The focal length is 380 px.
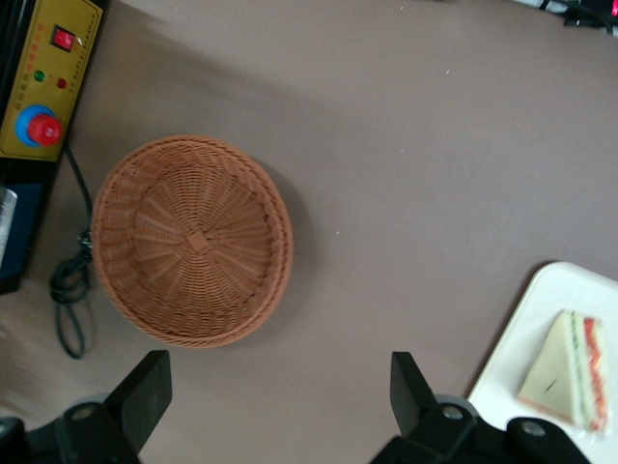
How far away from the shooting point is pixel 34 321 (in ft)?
2.06

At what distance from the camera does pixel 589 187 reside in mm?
474

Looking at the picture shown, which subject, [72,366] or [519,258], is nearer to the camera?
[519,258]

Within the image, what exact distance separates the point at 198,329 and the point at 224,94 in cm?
33.8

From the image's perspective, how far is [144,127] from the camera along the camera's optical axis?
555 millimetres

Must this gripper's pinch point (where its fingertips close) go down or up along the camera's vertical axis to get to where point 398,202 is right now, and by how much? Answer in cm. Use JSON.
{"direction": "up", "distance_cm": 10.0}

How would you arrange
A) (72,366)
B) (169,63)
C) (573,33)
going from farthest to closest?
(72,366), (169,63), (573,33)

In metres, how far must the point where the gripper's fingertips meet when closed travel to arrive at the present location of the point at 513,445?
0.09

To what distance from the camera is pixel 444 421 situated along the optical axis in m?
0.10

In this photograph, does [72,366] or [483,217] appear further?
[72,366]

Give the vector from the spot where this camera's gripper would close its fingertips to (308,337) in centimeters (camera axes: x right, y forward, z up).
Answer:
(0.8, 39.4, -9.7)

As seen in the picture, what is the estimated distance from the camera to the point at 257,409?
23.04 inches

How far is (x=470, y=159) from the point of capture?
1.615ft

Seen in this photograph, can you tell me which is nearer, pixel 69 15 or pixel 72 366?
pixel 69 15

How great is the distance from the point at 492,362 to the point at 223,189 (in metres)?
0.45

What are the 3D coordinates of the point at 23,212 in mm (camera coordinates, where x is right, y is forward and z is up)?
(-412, 532, 35)

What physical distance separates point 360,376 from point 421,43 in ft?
1.54

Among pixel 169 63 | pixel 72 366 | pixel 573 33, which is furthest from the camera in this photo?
pixel 72 366

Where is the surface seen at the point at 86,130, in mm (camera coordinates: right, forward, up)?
(-344, 569, 163)

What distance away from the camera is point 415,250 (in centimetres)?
51.8

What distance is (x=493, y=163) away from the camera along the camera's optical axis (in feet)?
1.60

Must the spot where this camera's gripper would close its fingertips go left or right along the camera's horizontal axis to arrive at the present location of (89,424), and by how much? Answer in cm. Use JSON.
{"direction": "left", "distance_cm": 4.8}

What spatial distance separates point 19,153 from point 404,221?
52.6 cm

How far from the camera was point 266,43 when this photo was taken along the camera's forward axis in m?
0.51

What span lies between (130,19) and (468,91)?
0.48 meters

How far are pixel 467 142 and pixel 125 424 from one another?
1.619ft

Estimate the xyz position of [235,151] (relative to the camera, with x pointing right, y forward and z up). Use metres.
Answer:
(-0.098, 0.480, 0.110)
